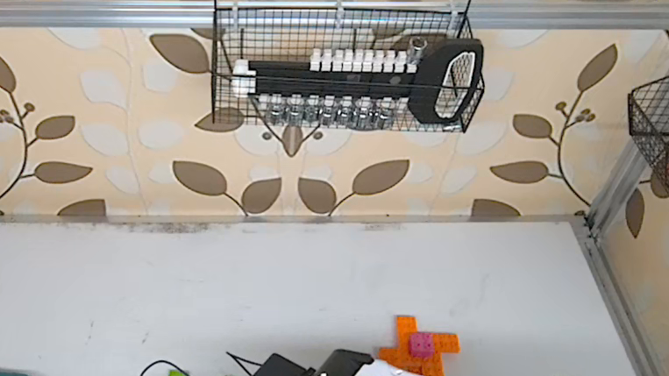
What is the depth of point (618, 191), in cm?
118.9
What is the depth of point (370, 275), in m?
1.138
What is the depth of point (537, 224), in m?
1.220
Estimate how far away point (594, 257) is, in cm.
120.3
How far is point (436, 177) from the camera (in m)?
1.191
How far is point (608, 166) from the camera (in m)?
1.167
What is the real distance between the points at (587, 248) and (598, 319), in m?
0.183
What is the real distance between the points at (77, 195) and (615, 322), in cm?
97.9
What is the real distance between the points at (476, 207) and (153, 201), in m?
0.622
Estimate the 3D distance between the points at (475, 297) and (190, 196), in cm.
54.9
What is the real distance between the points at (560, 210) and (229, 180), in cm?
64.7
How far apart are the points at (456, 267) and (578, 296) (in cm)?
21.2
